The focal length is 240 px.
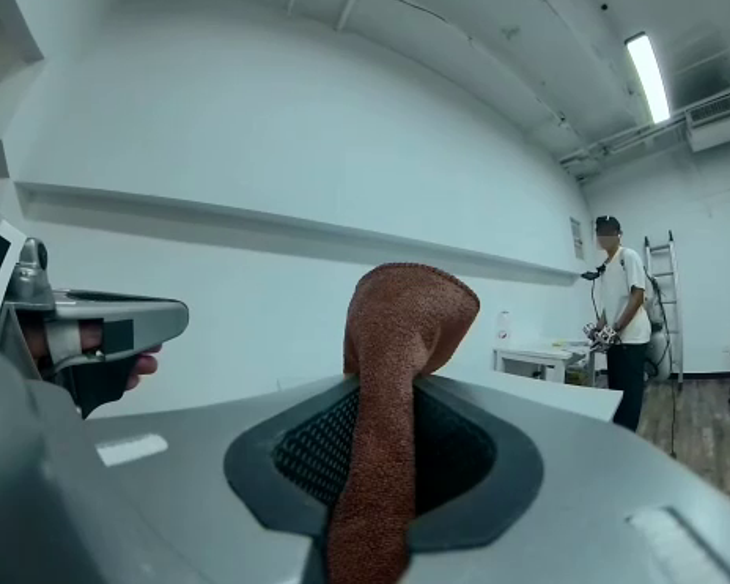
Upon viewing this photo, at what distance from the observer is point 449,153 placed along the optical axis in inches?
56.21

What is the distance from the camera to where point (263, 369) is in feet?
3.502

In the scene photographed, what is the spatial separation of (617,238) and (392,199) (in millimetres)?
1501

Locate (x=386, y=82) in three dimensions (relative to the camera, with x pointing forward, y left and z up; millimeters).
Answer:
(1270, -108, 1440)

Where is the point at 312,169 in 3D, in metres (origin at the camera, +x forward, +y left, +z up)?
(1.074, 0.273, 0.596)

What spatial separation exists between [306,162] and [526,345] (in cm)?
194.5

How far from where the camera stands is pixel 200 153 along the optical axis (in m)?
0.875

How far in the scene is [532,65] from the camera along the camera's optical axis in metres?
1.235

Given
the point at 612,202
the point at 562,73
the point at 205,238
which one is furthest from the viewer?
the point at 612,202

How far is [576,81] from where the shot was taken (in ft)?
3.928

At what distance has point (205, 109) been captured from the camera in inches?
34.16

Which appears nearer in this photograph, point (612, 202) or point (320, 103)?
point (320, 103)

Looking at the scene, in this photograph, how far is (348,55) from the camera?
3.837 ft

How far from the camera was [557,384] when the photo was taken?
74.4cm

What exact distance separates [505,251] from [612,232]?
0.770 metres

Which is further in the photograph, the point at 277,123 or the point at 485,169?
the point at 485,169

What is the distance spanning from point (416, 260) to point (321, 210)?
66.6 cm
